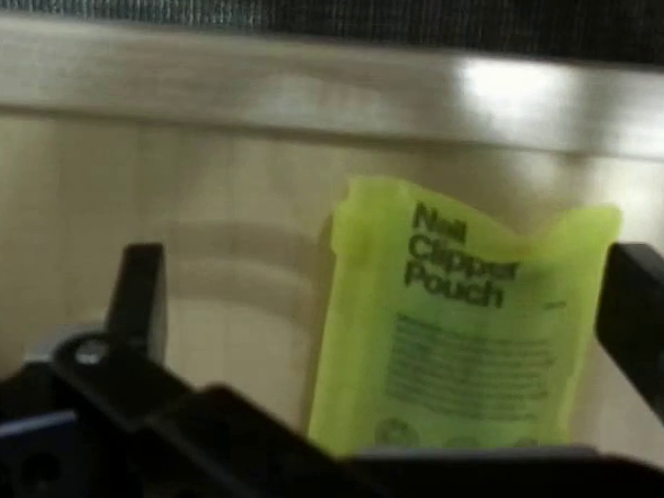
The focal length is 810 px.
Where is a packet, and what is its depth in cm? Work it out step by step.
Location: (464, 298)
Endpoints: (328, 311), (587, 345)
Span in pixels = √((587 - 328)² + (345 - 311)²) = 261 px
Actual span ≈ 5.5 cm
Depth = focal length · actual span / span in pixels = 810 · 5.5 / 261 = 17.1 cm
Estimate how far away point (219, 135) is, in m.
0.17
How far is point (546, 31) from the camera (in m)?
0.84
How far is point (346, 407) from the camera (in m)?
0.18
